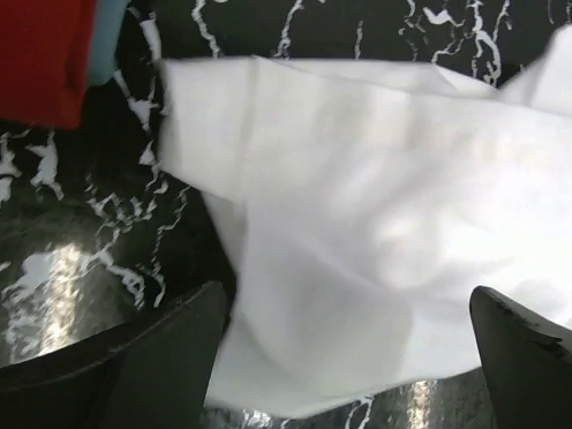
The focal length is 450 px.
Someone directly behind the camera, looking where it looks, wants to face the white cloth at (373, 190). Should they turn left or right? right
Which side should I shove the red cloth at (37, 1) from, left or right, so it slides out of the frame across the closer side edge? right
